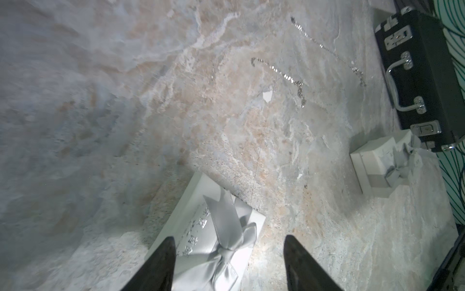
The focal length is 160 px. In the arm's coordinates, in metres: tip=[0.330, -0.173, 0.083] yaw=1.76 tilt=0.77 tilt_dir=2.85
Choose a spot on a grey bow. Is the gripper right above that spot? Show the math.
Grey bow: pixel (226, 252)
Spot straight below the gripper: (210, 226)
Gap right in the image: about 0.012 m
Gap up in the image: about -0.018 m
Image right, in the arm's axes = (cos(yaw), sin(yaw)) = (cos(1.76), sin(1.76)) = (-0.188, 0.982)
Image up, in the arm's axes = (-sin(yaw), cos(yaw)) = (-0.982, -0.188)
Move = gap right * image right + gap up * image up = 0.012 * (-0.188, 0.982) + (-0.018) * (-0.982, -0.188) = (0.015, 0.015) m
Target = tip + move = (0.330, -0.173) + (0.015, 0.015) = (0.345, -0.158) m
Length of the move = sqrt(0.015^2 + 0.015^2) = 0.021 m
Lined up (within 0.02 m)? 0.021 >= 0.02, so no
